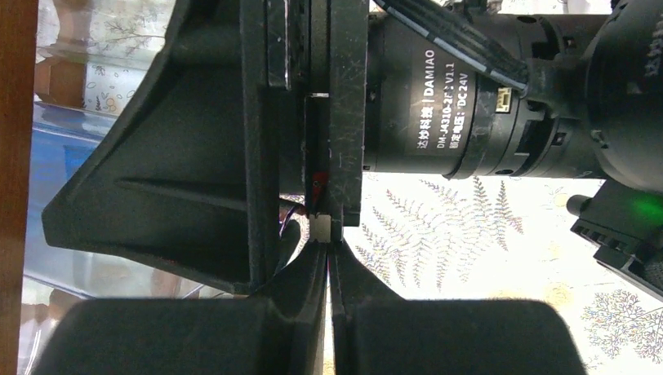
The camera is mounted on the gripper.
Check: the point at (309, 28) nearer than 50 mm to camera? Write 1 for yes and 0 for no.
0
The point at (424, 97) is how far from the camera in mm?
Around 102 mm.
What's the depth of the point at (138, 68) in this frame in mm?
About 340 mm.
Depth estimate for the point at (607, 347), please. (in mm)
It's about 289 mm away.
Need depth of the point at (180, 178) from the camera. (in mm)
Estimated at 104 mm.
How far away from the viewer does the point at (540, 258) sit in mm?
The point at (540, 258) sits about 292 mm away.
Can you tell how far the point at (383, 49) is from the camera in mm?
Its depth is about 101 mm.
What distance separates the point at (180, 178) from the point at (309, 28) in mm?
About 57 mm, straight-line.
